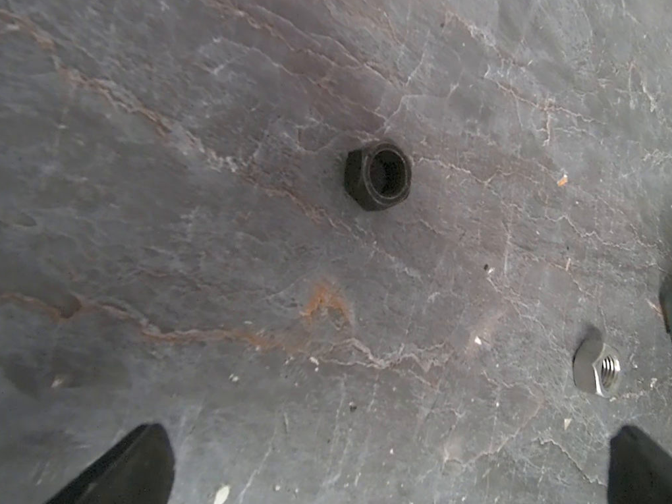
Input: Project the fingertip-to-black hex nut at (x=379, y=174) vector onto the approach axis: how long is it (millimetres)? Leave out the unit.
Output: 82
